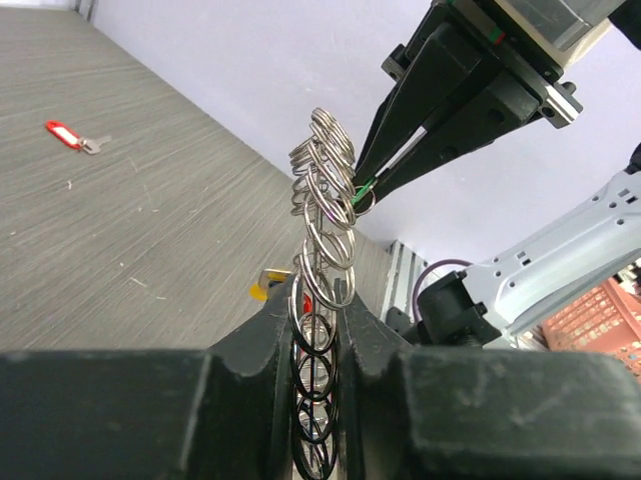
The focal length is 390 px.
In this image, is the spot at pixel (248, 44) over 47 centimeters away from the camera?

Yes

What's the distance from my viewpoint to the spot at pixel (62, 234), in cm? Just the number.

37.1

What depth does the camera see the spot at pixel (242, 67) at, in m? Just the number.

0.686

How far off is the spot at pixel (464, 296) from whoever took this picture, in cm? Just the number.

43.1

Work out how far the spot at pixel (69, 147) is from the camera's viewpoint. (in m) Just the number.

0.452

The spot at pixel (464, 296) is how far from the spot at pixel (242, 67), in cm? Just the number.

53.5

